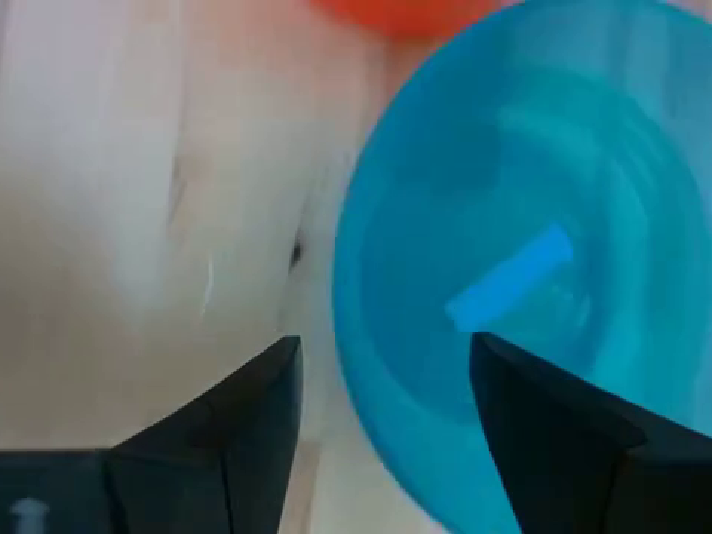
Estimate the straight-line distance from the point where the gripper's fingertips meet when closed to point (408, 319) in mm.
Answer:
25

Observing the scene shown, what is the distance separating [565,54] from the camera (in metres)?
0.143

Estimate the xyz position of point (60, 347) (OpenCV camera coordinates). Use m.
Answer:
(-0.068, 0.019, 0.107)

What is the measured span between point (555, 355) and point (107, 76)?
5.60 inches

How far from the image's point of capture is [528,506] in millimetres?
81

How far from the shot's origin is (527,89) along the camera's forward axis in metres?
0.141

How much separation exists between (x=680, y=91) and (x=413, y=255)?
0.342 feet

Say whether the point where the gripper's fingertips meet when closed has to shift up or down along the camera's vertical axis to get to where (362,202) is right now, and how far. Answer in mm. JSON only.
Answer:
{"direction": "up", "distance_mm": 37}

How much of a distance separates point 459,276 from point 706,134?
98 mm

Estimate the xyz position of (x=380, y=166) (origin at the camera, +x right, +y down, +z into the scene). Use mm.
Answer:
(6, -27, 129)

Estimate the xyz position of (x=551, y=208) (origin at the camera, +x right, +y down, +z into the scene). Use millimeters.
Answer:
(58, -18, 146)

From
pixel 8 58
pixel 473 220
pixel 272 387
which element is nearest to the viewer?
pixel 272 387

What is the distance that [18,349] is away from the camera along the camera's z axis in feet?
0.342

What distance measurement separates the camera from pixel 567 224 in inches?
5.80

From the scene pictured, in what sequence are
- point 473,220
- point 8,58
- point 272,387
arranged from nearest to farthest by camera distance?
point 272,387 < point 8,58 < point 473,220

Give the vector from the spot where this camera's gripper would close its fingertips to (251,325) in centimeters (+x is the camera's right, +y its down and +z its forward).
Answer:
(-3.3, -0.6, 1.0)

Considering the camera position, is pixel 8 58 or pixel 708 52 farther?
pixel 708 52

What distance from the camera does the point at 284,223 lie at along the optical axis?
0.122m

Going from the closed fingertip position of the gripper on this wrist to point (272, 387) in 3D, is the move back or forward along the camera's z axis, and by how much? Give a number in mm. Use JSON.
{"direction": "back", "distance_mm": 33}

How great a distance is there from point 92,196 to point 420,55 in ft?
0.304

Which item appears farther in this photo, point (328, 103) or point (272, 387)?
point (328, 103)

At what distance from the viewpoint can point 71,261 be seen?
4.23 inches

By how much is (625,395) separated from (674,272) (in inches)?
1.69

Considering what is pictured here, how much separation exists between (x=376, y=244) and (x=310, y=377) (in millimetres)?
39

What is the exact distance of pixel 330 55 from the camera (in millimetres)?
126

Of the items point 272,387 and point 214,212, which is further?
point 214,212

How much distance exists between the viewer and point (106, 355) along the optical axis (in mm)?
110
